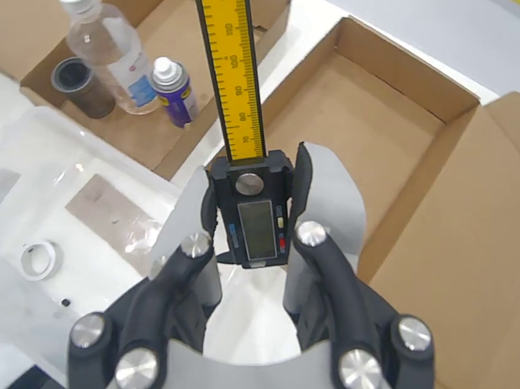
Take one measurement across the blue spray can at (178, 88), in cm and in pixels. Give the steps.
Real size: about 4.0 cm
Opposite edges: (158, 97), (190, 83)
Apparent size = sqrt((190 - 158)^2 + (97 - 83)^2) = 35 px
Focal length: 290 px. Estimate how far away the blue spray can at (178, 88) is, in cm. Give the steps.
Depth = focal length * real size / apparent size = 290 * 4.0 / 35 = 33.1 cm
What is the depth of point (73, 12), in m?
0.258
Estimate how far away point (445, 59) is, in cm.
151.0
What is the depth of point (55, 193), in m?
0.381
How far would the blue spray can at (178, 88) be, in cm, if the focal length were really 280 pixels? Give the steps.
Depth = focal length * real size / apparent size = 280 * 4.0 / 35 = 32.0 cm
